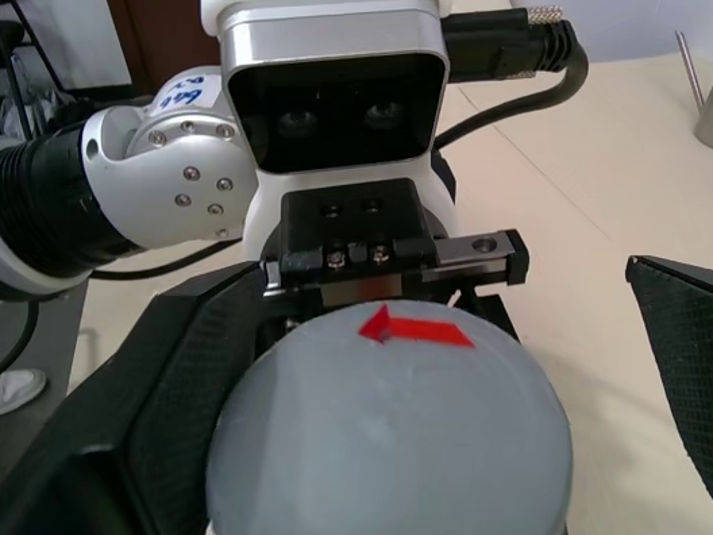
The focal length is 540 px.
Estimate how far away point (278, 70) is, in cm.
9.8
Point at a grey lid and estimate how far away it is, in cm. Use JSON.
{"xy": [392, 435], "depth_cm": 6.8}
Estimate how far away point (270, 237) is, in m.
0.147
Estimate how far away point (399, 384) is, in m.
0.076
